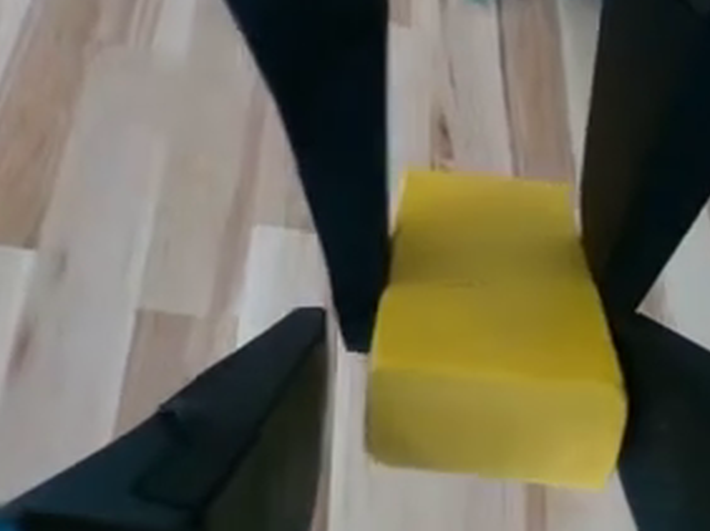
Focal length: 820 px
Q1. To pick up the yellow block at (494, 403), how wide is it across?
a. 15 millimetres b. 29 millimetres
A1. b. 29 millimetres

